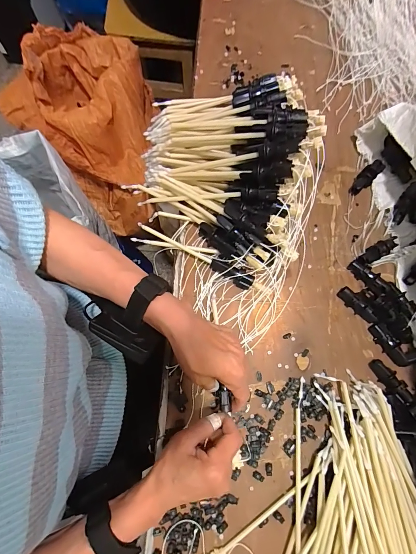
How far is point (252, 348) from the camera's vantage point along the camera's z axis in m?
0.40

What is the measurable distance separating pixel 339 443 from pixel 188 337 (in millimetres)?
248

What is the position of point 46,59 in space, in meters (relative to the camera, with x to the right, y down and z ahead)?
(-0.394, -0.519, 0.795)

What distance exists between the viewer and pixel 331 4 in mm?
591

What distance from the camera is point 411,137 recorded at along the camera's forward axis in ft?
1.39

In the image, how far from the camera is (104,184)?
33.58 inches

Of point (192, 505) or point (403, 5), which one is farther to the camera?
point (403, 5)

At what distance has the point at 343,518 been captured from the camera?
314 mm

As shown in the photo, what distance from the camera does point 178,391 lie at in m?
0.38

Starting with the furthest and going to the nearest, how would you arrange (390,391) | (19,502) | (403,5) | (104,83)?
1. (104,83)
2. (403,5)
3. (390,391)
4. (19,502)

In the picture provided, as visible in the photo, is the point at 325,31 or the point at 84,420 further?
the point at 325,31

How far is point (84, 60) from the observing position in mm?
842

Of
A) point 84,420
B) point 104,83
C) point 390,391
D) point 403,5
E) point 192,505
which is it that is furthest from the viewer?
point 104,83

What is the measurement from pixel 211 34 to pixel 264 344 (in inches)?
21.98

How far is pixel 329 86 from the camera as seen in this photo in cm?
54.9

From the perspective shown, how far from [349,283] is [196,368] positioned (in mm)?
290

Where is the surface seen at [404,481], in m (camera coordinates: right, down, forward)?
(0.245, 0.257, 0.325)

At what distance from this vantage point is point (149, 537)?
0.31m

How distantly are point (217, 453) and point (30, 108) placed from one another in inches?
32.10

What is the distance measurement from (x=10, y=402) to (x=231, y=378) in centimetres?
19.7

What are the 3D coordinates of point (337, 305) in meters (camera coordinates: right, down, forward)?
(0.197, 0.049, 0.434)

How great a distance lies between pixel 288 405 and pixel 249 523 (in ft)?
0.51

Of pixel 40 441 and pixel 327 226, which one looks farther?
pixel 327 226
